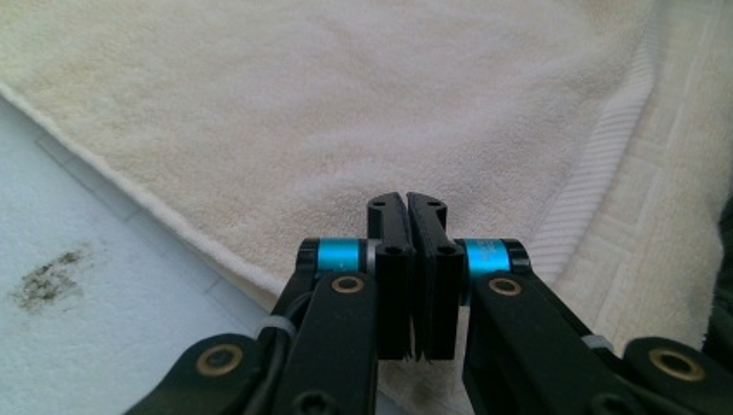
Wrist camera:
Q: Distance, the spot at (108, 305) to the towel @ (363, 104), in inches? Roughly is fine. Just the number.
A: 5
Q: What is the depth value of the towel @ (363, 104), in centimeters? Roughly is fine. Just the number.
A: 18
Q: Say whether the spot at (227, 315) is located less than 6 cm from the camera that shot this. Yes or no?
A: No
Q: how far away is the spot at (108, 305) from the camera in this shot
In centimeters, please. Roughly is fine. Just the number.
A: 12
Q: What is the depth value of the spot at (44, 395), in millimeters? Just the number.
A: 108
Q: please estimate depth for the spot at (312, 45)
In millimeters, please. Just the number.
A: 205
